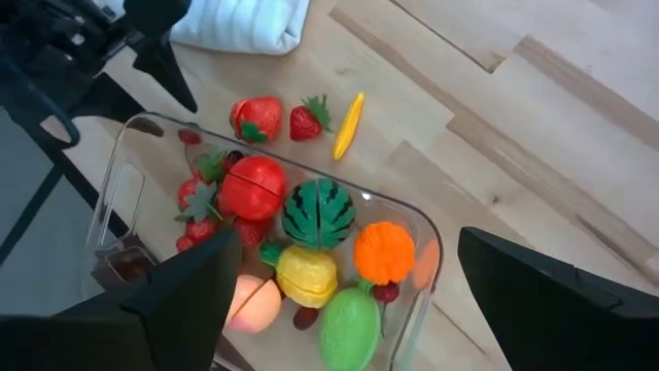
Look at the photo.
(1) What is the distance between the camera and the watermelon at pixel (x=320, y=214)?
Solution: Maybe 26.1 cm.
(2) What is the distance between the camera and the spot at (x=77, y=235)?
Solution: Maybe 146.4 cm.
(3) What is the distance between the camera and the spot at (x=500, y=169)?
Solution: Maybe 28.4 cm.
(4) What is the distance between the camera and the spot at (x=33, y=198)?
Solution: Maybe 154.0 cm.
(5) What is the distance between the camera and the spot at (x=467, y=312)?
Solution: Maybe 29.1 cm.
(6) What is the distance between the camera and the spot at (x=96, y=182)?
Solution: Maybe 39.8 cm.
